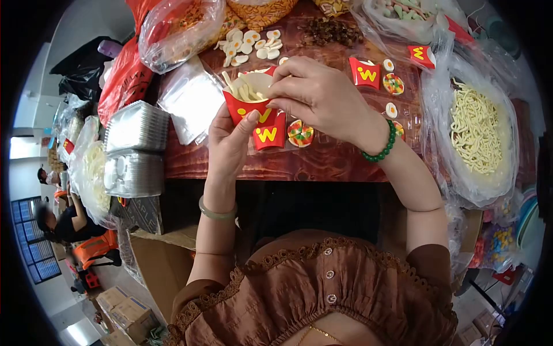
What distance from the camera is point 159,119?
1.273 ft

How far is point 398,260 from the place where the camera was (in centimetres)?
16.4

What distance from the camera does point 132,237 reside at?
0.486m

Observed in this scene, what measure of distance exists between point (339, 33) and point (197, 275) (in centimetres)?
60.8

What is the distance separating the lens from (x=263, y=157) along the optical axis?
0.389m

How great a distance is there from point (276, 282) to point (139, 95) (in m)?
0.666

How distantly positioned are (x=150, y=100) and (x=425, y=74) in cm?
118.5

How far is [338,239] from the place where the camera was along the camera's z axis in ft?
0.753

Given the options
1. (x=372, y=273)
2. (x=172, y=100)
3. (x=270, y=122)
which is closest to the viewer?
(x=372, y=273)

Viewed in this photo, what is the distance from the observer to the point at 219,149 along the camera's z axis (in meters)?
0.228

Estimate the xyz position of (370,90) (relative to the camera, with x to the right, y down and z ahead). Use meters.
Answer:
(0.199, -0.192, 0.325)

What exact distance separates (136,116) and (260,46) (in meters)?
0.369

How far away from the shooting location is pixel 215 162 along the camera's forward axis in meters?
0.237

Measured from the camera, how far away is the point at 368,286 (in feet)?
0.570

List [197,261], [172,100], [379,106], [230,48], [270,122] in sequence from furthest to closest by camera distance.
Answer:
[172,100] > [230,48] > [379,106] > [197,261] > [270,122]

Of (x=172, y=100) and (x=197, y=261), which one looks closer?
(x=197, y=261)

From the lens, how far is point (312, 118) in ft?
0.605

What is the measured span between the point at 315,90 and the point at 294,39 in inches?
13.77

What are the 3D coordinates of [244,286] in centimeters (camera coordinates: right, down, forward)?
(-4.3, 13.1, 17.8)

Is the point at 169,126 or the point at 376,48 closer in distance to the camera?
the point at 376,48

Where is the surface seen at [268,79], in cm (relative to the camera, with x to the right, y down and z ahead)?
(-1.5, -12.5, 20.3)

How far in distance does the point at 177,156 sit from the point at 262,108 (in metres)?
0.353
